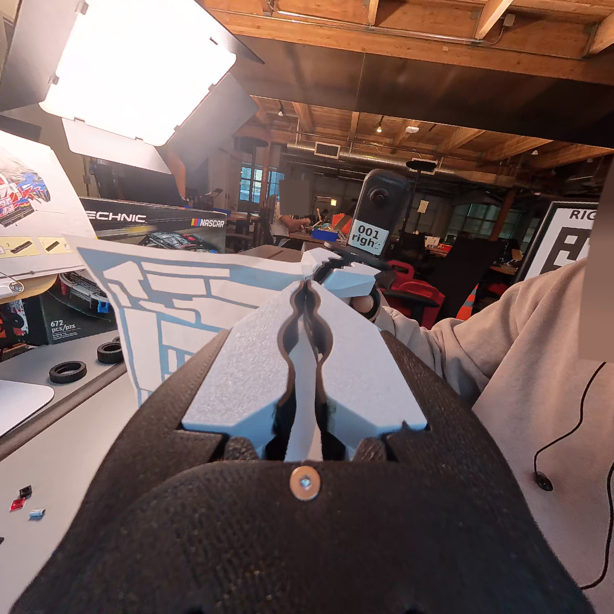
**How far away from the viewer does pixel 593,459 sit? Tell me briefly.**
Approximately 235 millimetres.

**Determine the distance from pixel 60,377 to pixel 549,289. Tell me briefly.**
~688 millimetres

**How far does the camera sit from pixel 277,421? Tell me briefly.**
About 71 millimetres from the camera.

**what is distance of pixel 563,302 to the camera
Tell me briefly.**
That's 306 millimetres.

**Which sits further from the lens, pixel 568,450 or pixel 525,374? Tell me briefly.**
Farther: pixel 525,374

**Tell me how far it is between pixel 563,302 and pixel 593,459. Tell me briefly.**
They're about 167 millimetres apart.

